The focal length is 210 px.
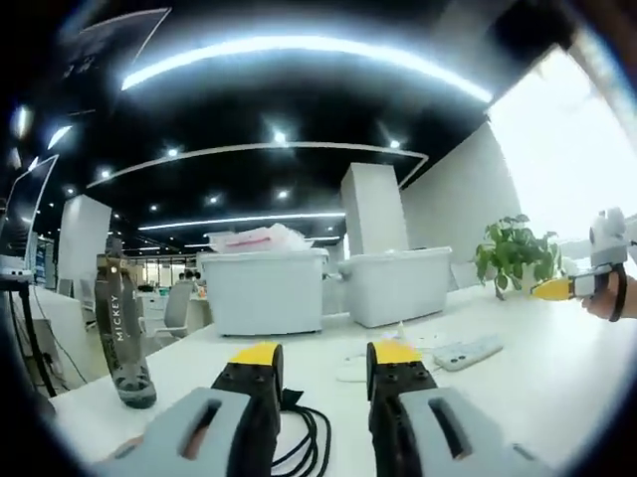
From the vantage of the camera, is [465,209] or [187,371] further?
[465,209]

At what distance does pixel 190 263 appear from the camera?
5.111 m

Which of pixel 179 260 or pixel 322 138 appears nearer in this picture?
pixel 322 138

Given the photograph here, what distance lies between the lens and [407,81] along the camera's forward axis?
1760 mm

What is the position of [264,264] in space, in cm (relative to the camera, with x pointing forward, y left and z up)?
(62.1, 18.8, -6.9)

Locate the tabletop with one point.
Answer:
(556,368)

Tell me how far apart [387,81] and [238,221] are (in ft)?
14.720

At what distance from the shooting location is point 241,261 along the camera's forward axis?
2.002 ft

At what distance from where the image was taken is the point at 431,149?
2.959 meters

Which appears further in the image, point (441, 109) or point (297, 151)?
point (297, 151)

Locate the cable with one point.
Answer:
(312, 435)

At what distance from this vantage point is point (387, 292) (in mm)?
645

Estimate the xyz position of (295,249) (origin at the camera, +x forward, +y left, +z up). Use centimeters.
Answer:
(66.6, 9.8, -2.5)

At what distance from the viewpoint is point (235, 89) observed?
1784 mm

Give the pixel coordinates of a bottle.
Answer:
(124, 333)

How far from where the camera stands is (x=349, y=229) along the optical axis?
3457 millimetres

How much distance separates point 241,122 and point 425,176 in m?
3.335

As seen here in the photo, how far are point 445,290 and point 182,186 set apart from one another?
4.549m

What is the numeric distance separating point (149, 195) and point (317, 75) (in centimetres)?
421.9

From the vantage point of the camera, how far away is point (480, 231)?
235.3cm
